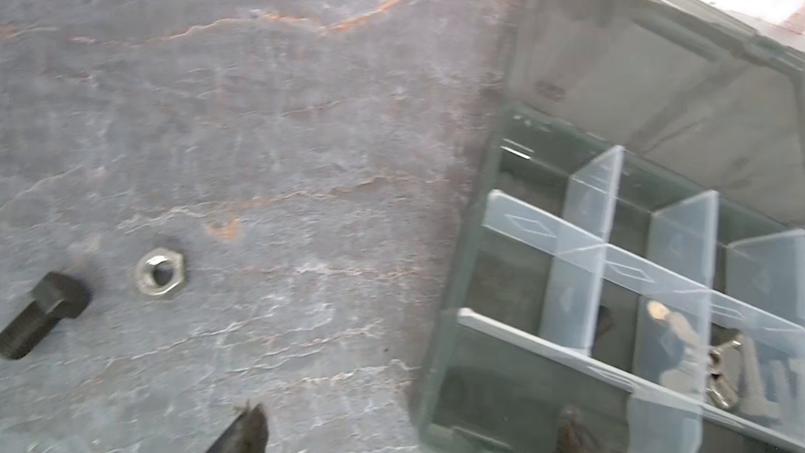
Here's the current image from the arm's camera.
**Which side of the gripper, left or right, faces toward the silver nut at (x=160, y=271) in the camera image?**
left

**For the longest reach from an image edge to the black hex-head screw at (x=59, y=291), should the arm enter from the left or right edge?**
right

